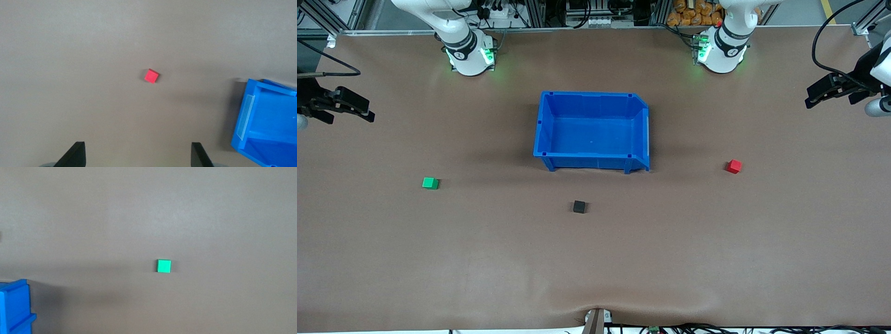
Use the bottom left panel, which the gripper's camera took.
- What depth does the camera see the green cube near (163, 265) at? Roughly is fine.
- Looks like 0.58 m.
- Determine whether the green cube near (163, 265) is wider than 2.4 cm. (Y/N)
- Y.
